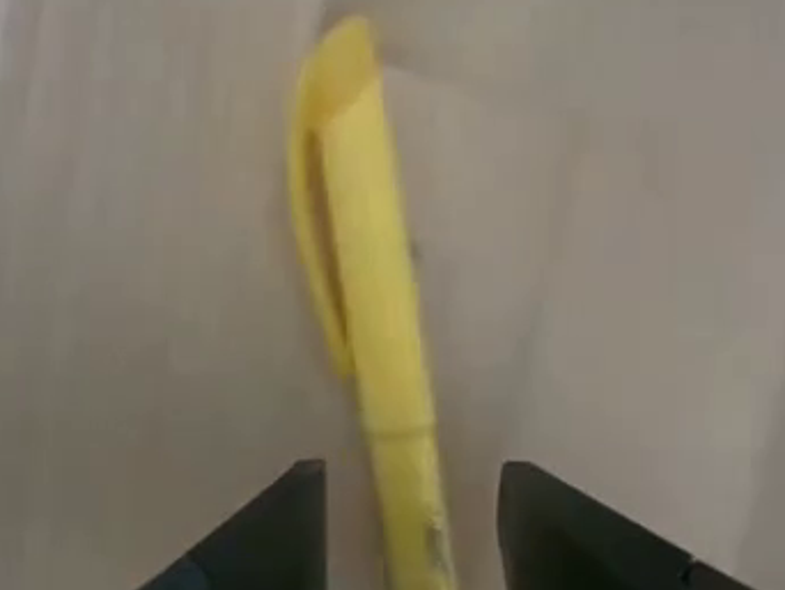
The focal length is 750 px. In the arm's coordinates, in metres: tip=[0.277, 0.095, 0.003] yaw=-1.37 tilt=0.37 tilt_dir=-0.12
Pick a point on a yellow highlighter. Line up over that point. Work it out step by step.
Yellow highlighter: pixel (391, 439)
Where the gripper would land: (406, 497)
Offset right in the image ≈ -0.002 m
Offset up in the image ≈ 0.010 m
Image right, in the arm's axes = (cos(yaw), sin(yaw)) = (cos(-1.37), sin(-1.37)) = (0.199, -0.980)
Image up, in the arm's axes = (-sin(yaw), cos(yaw)) = (0.980, 0.199)
Move = offset right × image right + offset up × image up = -0.002 × (0.199, -0.980) + 0.010 × (0.980, 0.199) = (0.009, 0.004) m
New position = tip + move = (0.277, 0.095) + (0.009, 0.004) = (0.286, 0.099) m
Length of the move = √(0.009² + 0.004²) = 0.010 m
Lined up to begin with (within 0.02 m)? 0.010 < 0.02, so yes
